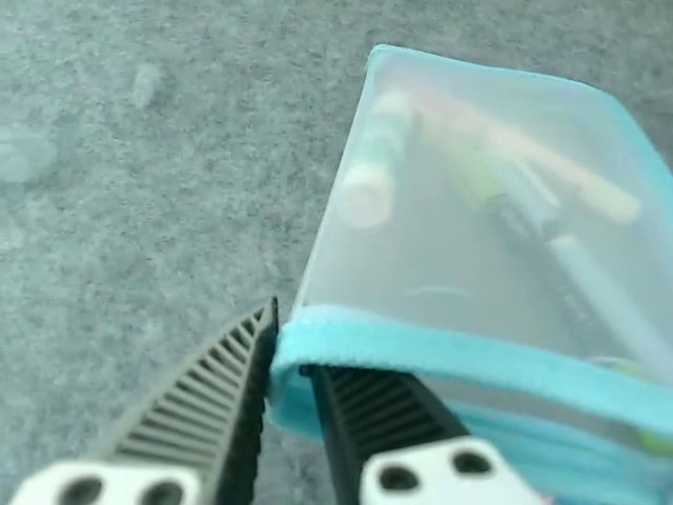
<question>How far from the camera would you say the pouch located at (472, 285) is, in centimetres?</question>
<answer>20.4 cm</answer>
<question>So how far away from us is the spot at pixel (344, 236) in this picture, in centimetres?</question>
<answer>21.1 cm</answer>
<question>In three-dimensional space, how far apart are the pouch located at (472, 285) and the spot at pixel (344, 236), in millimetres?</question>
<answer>59 mm</answer>
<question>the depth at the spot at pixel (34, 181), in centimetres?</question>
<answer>24.2 cm</answer>
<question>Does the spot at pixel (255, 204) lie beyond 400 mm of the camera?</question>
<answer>no</answer>
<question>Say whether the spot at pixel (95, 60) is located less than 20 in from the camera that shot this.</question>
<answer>yes</answer>
